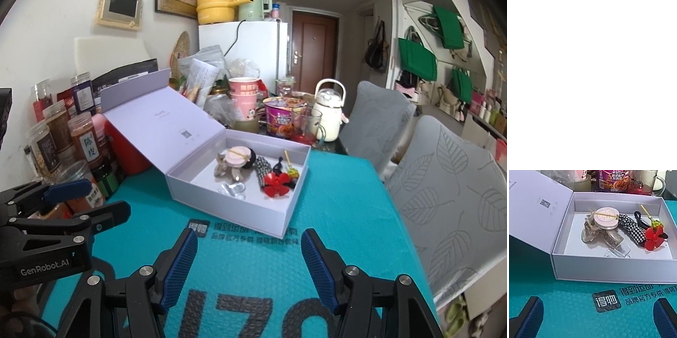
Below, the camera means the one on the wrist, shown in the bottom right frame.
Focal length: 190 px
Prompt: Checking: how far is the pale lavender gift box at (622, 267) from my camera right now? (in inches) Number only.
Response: 11.4

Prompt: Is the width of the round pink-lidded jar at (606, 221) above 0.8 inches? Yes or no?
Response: yes

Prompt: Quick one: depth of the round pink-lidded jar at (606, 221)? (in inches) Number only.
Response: 14.3

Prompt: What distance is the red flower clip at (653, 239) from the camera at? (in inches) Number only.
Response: 14.2

